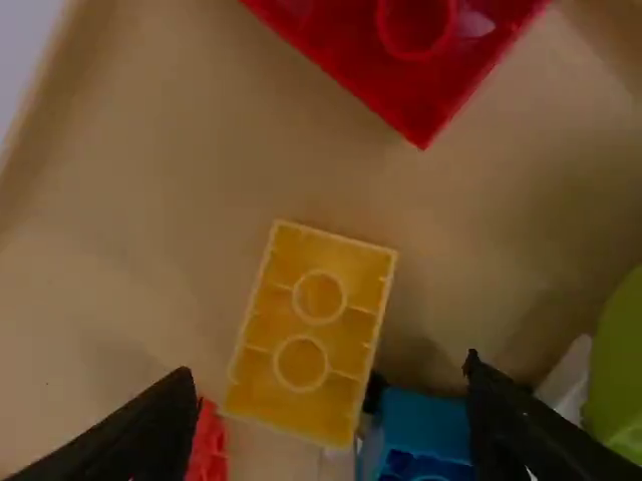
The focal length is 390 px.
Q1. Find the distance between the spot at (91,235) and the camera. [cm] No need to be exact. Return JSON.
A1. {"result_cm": 12}

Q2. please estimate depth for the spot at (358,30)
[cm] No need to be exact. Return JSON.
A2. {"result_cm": 7}

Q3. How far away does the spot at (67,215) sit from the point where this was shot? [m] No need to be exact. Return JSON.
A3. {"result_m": 0.12}

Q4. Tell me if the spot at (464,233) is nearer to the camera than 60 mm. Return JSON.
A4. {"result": false}

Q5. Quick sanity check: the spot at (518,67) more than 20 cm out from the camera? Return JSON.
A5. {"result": false}

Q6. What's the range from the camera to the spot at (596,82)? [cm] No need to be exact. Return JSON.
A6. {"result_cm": 8}

